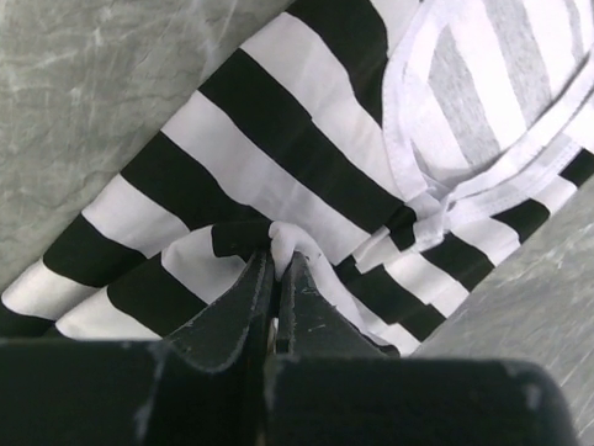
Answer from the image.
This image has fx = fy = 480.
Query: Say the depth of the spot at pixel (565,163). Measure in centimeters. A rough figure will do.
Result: The camera sees the spot at pixel (565,163) at a depth of 24cm.
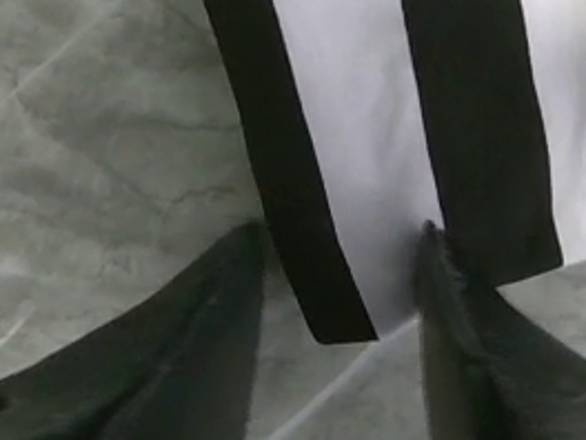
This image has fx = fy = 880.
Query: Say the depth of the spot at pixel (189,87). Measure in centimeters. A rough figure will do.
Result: The camera sees the spot at pixel (189,87) at a depth of 14cm.
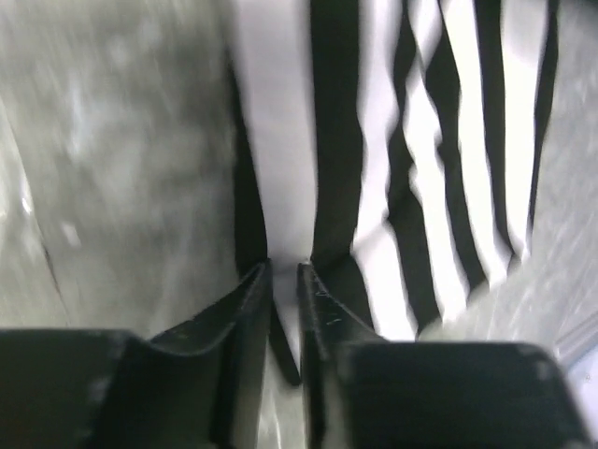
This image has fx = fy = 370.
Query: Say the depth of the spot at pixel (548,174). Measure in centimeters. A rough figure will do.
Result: The camera sees the spot at pixel (548,174) at a depth of 28cm.
